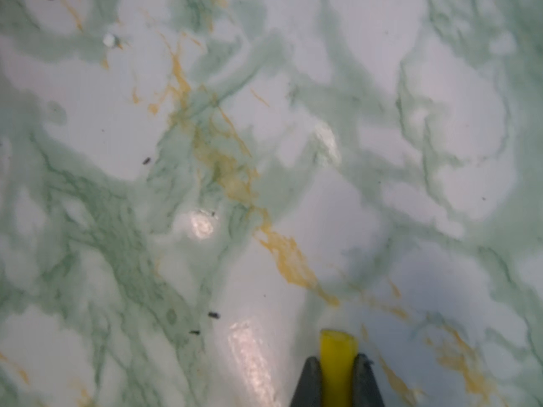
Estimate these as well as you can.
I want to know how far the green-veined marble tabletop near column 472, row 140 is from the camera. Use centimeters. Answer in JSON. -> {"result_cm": 8.5}
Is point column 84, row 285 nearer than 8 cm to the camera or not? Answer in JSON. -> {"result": false}
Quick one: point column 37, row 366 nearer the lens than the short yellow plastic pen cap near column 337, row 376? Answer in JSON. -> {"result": false}
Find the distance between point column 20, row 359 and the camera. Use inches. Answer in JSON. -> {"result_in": 5.2}
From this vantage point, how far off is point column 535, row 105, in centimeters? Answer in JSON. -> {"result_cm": 8.0}
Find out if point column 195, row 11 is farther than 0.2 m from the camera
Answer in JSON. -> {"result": false}
